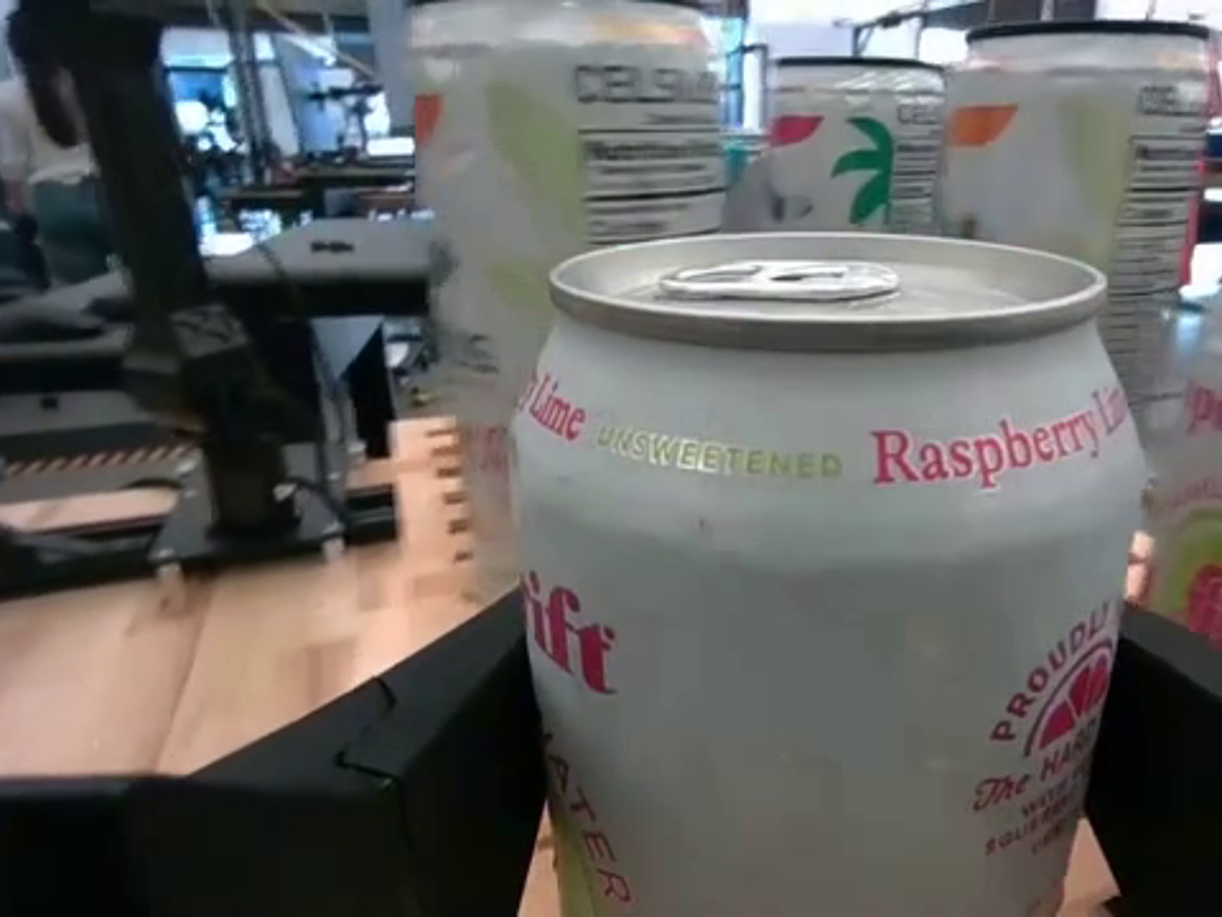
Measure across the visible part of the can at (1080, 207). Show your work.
Real span ≈ 5.5 cm
Endpoints: (939, 196), (1193, 216)
Span in pixels = √((1193 − 939)² + (216 − 196)²) = 255 px
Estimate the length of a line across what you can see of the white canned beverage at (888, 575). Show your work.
Real span ≈ 5.3 cm
Endpoints: (523, 575), (1121, 575)
Span in pixels = 1121 − 523 = 598 px
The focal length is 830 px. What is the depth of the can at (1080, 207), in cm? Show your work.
Depth = focal length × real span / span in pixels = 830 × 5.5 / 255 = 17.9 cm
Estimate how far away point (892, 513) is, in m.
0.061
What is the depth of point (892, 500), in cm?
6.1
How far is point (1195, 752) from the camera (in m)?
0.072
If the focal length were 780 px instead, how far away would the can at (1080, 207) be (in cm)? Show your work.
Depth = focal length × real span / span in pixels = 780 × 5.5 / 255 = 16.8 cm
